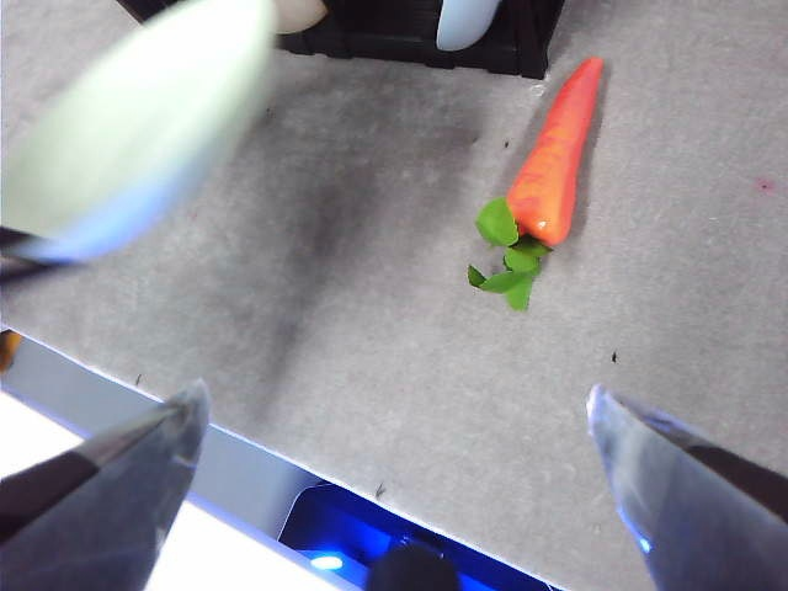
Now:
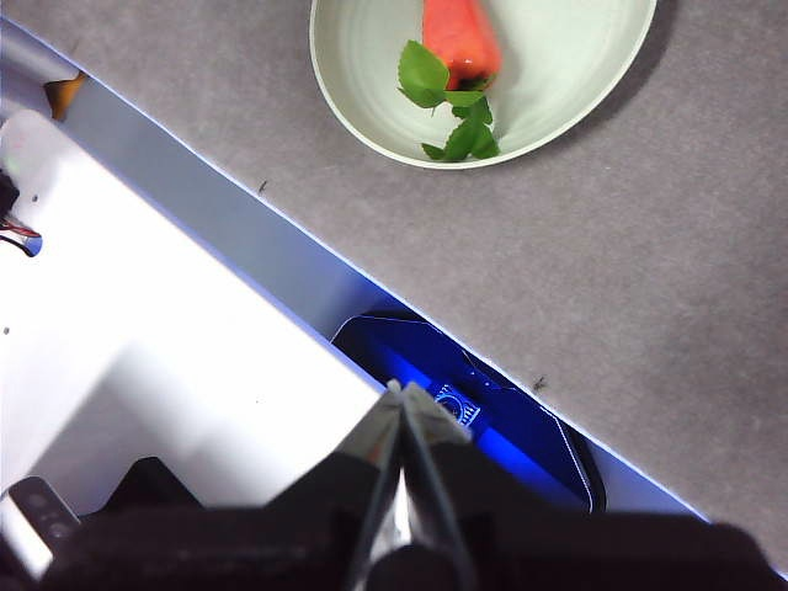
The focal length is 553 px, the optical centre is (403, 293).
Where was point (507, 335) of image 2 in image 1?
[348, 454]
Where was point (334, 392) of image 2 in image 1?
[215, 548]
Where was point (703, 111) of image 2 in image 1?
[451, 245]
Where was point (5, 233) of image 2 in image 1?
out of view
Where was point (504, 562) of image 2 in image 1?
on the gripper
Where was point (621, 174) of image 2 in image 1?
[406, 303]
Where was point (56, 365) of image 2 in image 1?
out of view
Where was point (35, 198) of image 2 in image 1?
out of view
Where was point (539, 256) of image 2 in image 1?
[361, 381]
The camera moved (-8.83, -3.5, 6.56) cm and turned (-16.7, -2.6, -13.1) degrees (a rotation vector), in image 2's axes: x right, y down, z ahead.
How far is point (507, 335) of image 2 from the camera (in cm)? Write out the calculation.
Same point in image 1: (348, 454)
Lens distortion: small
With the camera's turn undone = (348, 454) rotated by (16.7, 2.6, 13.1) degrees = (359, 277)
Parallax in x = 359 - 507 = -148 px
Pixels from centre = 359 - 403 = -44 px
Depth = (focal length * move right - pixels from centre * move ahead) / parallax = (553 * (-8.83) - (-44) * 6.56) / (-148) = (-4882.99 - (-288.64)) / (-148) = -4594.35 / (-148) = 31.0 cm
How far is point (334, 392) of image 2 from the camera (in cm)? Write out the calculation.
Same point in image 1: (215, 548)
Lens distortion: small
With the camera's turn undone = (215, 548) rotated by (16.7, 2.6, 13.1) degrees = (224, 329)
Parallax in x = 224 - 334 = -110 px
Pixels from centre = 224 - 403 = -179 px
Depth = (focal length * move right - pixels from centre * move ahead) / parallax = (553 * (-8.83) - (-179) * 6.56) / (-110) = (-4882.99 - (-1174.24)) / (-110) = -3708.75 / (-110) = 33.7 cm
